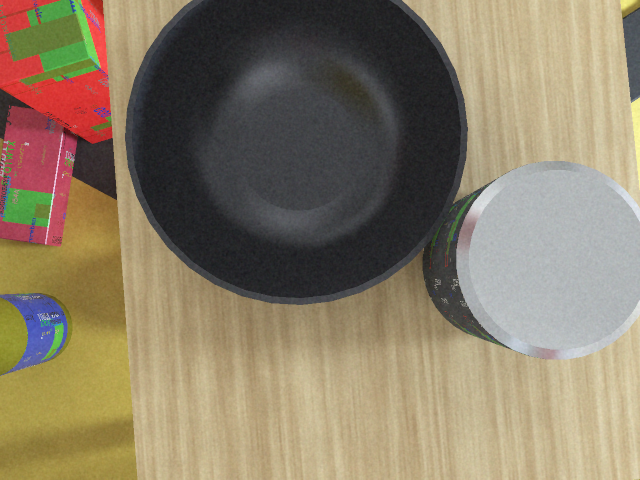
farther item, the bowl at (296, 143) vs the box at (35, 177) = box
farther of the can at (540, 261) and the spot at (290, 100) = spot at (290, 100)
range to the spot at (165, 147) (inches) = 15.5
